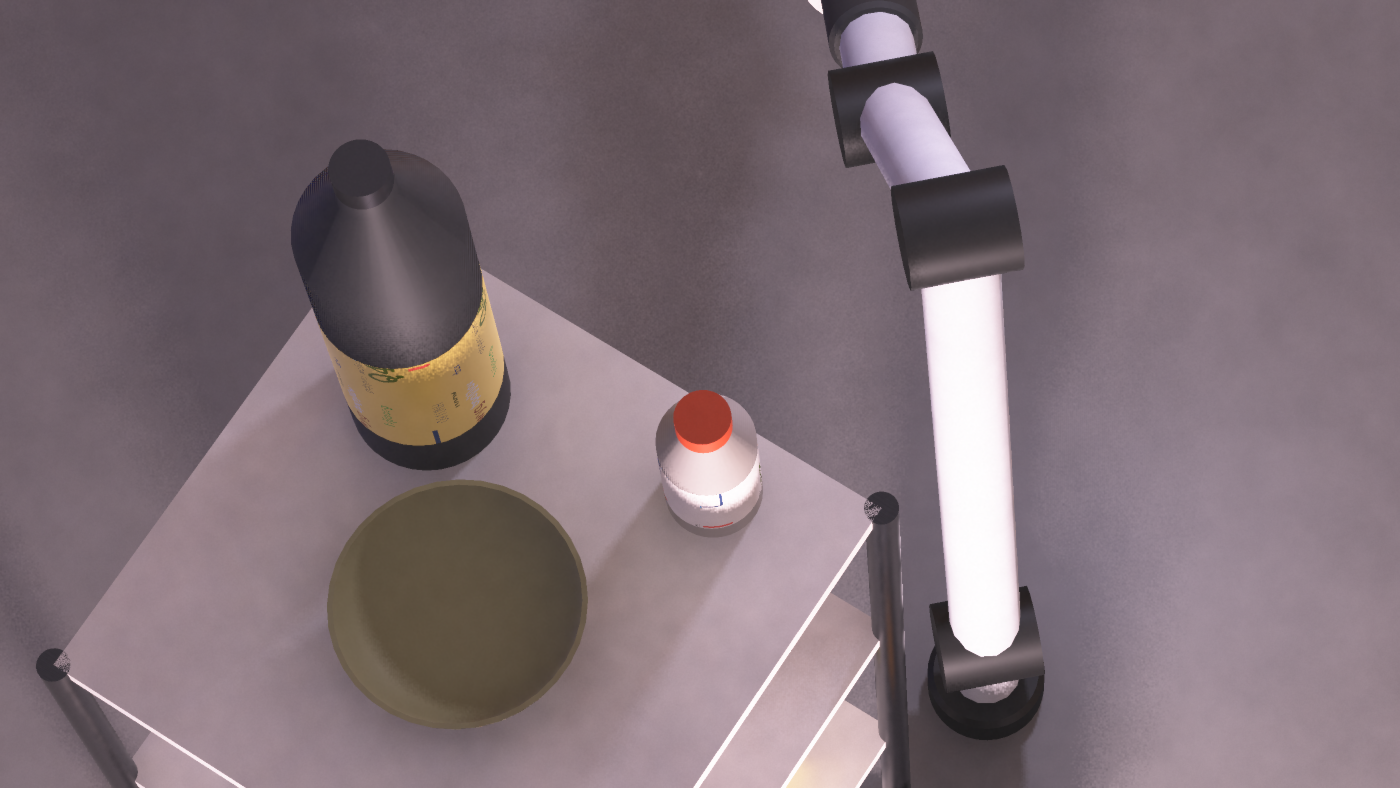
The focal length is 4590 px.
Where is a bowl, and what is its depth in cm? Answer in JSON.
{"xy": [457, 604], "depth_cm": 244.3}
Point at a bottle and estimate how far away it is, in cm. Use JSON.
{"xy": [709, 464], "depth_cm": 236.8}
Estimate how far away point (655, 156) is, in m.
3.238
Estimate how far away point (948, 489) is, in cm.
279.1
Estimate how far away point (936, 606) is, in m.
2.982
